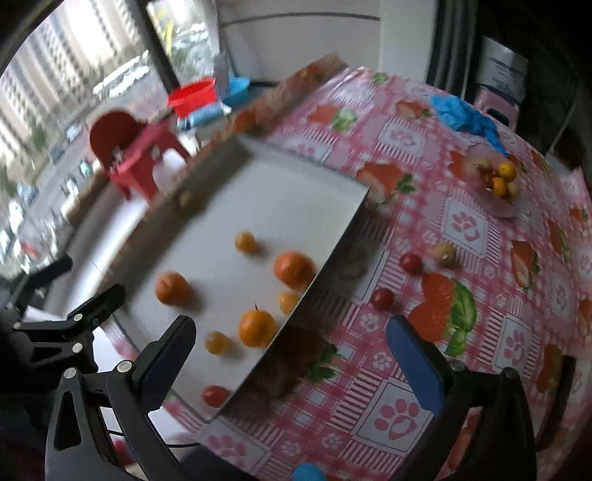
Q: Suppose the image were accidentally flipped top-to-bottom. On which side of centre would the cloth at column 455, row 112 then be, left or right?
A: right
Q: If each half of the frame held a separate inventory, which half's inventory, left or right, would be missing the cloth at column 455, row 112?
A: left
Q: If the image were displayed upside down on a monitor, which of the large orange at column 292, row 268 or the cherry tomato at column 214, row 396 would a viewer see further down the screen?
A: the large orange
